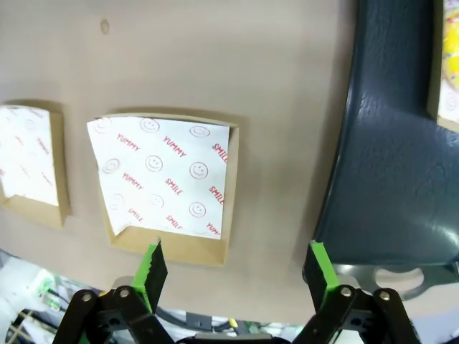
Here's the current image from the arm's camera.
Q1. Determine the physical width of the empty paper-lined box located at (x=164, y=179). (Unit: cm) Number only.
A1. 13.5

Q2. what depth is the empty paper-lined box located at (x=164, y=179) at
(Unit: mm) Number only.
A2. 257

